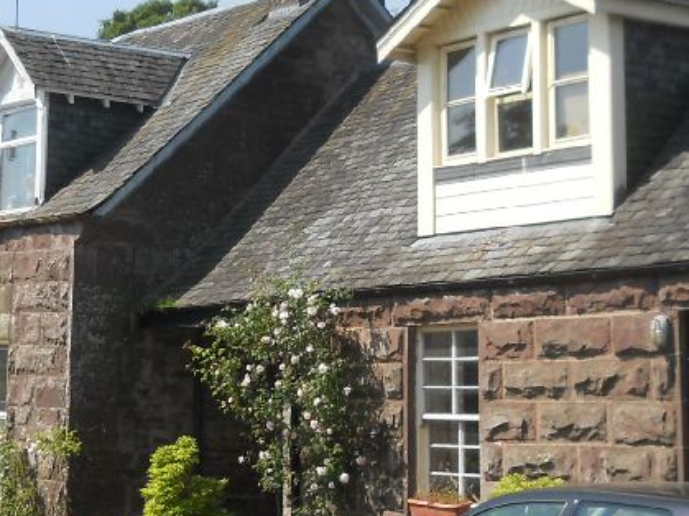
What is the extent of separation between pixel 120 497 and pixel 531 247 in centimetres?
621

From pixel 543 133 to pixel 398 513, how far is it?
3.92 m

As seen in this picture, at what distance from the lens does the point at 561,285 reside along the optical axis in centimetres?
1315

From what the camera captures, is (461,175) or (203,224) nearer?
(461,175)

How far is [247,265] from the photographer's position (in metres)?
16.9

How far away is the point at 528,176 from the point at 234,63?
6.16 meters

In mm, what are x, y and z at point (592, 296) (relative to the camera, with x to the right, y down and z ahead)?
(2152, 340, 12911)

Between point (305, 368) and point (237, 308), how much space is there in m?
1.50

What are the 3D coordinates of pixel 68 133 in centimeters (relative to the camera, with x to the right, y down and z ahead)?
(-356, -161, 1864)

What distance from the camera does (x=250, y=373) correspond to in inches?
610

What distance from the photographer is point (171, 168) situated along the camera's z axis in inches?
708

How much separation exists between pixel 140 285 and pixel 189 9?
1105 inches

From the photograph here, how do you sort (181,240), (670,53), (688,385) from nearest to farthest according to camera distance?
(688,385) < (670,53) < (181,240)

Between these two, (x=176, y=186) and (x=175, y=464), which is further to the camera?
(x=176, y=186)

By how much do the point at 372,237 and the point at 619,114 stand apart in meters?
3.16

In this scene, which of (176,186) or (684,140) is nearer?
(684,140)

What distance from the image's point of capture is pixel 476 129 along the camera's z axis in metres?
15.0

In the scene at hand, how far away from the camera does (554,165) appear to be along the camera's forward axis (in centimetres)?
1415

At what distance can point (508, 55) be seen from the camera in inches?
587

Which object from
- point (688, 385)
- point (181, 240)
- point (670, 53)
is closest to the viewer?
point (688, 385)

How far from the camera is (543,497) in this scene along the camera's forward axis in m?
9.19

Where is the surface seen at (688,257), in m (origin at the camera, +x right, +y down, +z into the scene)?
(2.78, 0.00, 12.13)

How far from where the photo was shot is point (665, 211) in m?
13.1
